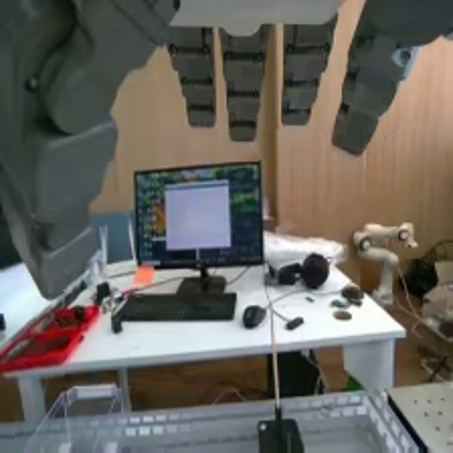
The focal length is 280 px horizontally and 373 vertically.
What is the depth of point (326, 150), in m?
2.647
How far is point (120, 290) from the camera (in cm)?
125.6
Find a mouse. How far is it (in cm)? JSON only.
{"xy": [253, 314], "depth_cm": 92.0}
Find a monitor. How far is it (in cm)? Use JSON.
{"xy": [209, 215], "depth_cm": 117.2}
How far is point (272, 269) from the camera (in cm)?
125.0
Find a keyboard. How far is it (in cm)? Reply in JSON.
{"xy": [138, 308], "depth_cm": 105.6}
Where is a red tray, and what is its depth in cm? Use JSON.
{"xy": [45, 342], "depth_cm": 88.9}
